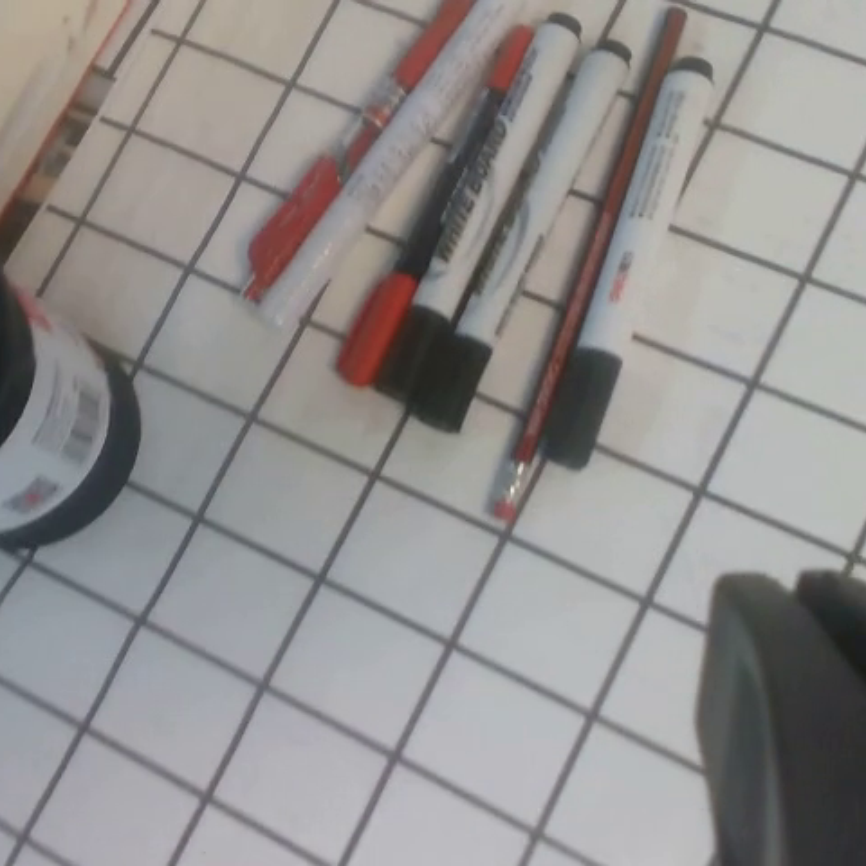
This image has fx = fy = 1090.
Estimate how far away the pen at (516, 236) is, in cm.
37.1
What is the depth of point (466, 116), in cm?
38.6
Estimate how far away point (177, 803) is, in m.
0.350
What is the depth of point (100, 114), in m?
0.416
